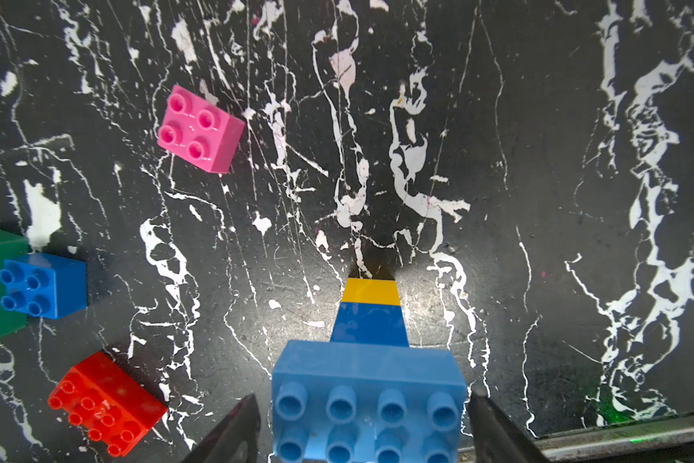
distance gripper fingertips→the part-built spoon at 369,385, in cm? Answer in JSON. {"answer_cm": 2.2}
